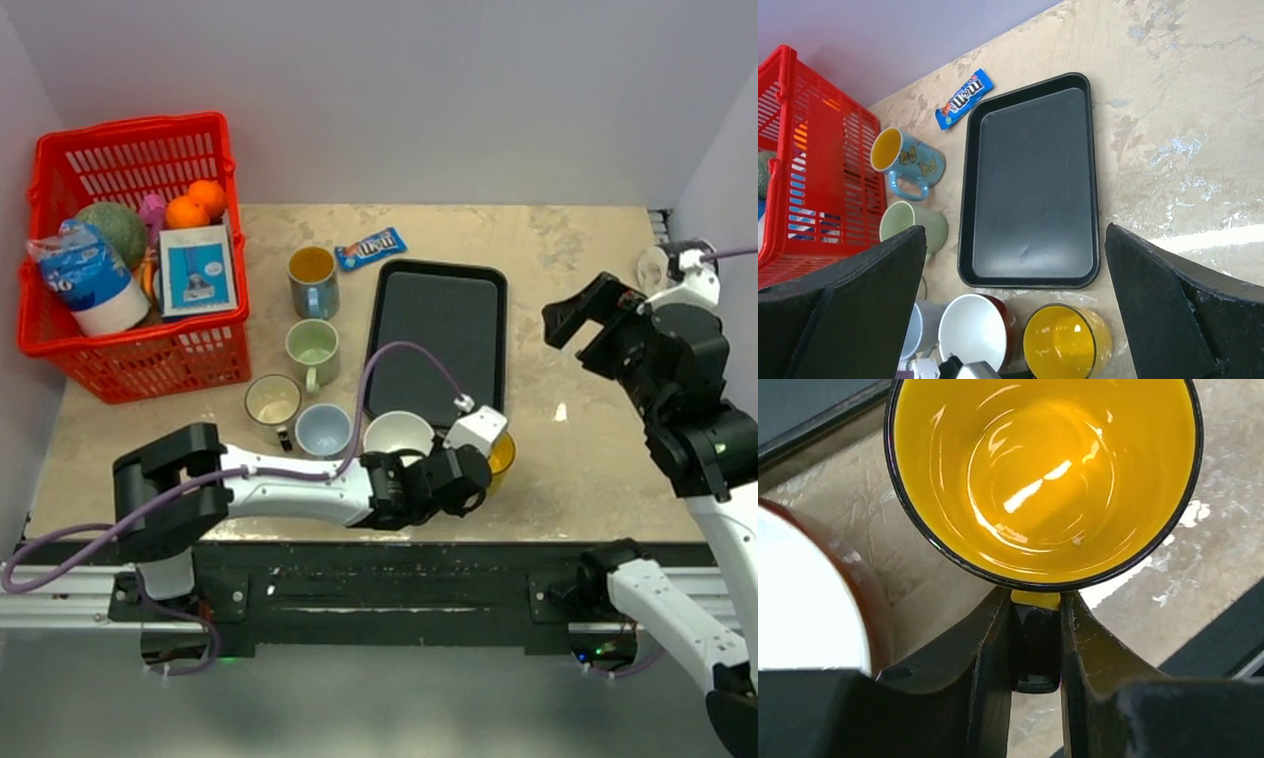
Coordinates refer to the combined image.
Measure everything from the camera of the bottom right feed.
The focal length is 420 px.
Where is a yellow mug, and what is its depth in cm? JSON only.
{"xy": [1044, 435], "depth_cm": 16.5}
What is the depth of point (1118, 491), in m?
0.161
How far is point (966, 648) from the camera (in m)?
0.088
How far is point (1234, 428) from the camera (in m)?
0.218
